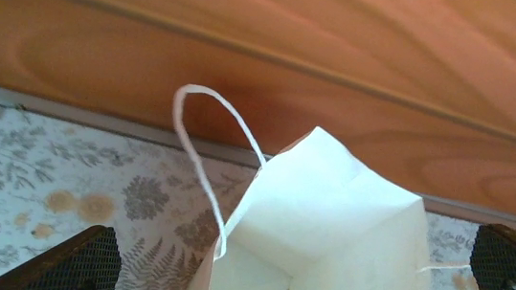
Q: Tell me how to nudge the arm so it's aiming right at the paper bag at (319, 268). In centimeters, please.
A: 3.1 to the right / 28.1 down
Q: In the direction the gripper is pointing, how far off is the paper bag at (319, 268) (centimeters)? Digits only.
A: 23.9
